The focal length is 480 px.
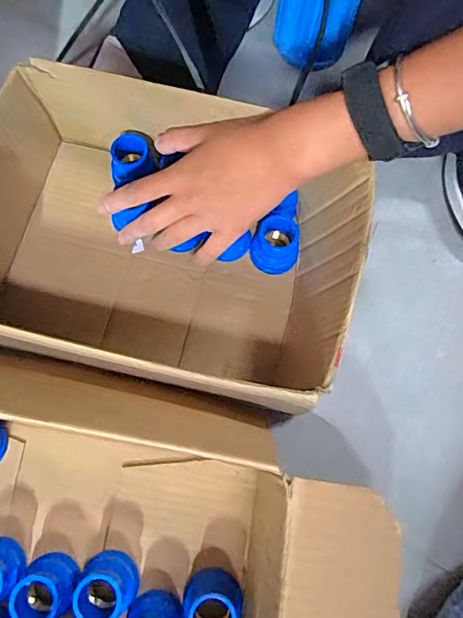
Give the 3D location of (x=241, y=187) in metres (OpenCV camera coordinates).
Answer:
(0.007, -0.089, 0.353)

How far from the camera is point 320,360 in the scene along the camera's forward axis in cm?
32.4

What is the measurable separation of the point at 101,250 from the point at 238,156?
159 millimetres

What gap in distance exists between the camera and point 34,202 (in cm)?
43.5

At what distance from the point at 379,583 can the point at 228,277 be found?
251 millimetres

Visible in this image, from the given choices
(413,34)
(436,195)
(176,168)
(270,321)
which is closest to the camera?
(413,34)

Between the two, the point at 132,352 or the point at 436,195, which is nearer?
the point at 132,352

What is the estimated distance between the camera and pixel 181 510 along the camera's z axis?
37.3 centimetres

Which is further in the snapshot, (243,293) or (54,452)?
(243,293)

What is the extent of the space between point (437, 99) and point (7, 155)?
12.36 inches

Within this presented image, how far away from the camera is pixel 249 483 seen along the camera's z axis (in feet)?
1.22

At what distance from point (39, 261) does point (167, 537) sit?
25.1 cm

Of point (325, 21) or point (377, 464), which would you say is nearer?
point (377, 464)

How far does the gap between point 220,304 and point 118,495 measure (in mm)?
172

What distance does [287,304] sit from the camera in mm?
416

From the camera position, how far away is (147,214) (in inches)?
14.99

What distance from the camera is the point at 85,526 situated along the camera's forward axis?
36.6 centimetres

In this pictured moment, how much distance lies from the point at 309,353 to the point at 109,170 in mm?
255

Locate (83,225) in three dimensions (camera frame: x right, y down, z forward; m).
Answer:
(-0.135, -0.076, 0.433)

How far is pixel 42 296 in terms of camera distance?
40.9 centimetres

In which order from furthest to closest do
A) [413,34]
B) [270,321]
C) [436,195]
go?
[436,195] → [270,321] → [413,34]

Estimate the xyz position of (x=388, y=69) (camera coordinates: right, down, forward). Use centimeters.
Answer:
(9.3, -14.3, 29.0)

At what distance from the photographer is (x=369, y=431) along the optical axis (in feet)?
1.29
